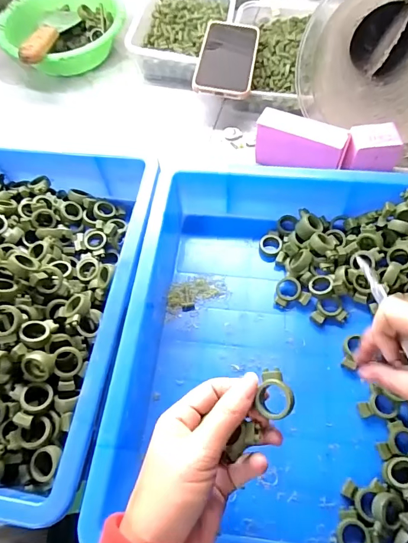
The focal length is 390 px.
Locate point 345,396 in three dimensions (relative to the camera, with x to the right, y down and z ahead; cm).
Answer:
(13.7, 12.2, 37.6)

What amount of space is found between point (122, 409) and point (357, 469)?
0.724 feet

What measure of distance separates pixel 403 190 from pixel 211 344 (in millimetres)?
260

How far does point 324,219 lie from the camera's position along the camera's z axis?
0.456m

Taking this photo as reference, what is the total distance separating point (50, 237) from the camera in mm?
431

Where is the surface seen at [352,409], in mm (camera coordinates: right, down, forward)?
(143, 132, 370)

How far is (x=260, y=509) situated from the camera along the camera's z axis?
33.9cm

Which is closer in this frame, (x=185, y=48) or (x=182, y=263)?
(x=182, y=263)

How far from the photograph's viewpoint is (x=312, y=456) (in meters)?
0.357

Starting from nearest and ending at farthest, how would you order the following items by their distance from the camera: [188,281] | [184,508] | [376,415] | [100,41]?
1. [184,508]
2. [376,415]
3. [188,281]
4. [100,41]

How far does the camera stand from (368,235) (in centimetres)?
42.0

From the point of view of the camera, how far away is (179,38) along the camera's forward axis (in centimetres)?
62.7

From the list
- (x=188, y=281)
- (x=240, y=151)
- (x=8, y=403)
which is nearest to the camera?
(x=8, y=403)

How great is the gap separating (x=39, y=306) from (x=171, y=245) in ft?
0.514

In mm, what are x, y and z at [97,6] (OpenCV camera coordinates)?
(-181, -450, 662)

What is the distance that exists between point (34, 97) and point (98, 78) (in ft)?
0.357

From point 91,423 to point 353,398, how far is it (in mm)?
244

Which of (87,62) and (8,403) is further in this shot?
(87,62)

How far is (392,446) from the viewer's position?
1.140 feet

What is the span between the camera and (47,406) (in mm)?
333

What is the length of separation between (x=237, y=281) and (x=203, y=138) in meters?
0.244

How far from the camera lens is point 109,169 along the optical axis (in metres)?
0.467

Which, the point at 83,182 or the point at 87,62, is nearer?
the point at 83,182
